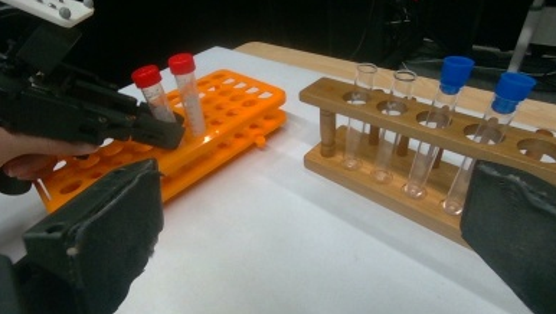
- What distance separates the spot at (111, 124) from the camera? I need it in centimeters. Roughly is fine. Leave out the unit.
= 24
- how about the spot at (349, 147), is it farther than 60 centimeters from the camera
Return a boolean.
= false
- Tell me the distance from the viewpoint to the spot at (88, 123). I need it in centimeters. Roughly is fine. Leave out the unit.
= 22
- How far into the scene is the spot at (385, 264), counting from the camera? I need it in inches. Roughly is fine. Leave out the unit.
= 9
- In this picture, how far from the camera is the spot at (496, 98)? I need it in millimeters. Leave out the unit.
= 178
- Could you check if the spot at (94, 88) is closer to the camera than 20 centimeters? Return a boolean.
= false
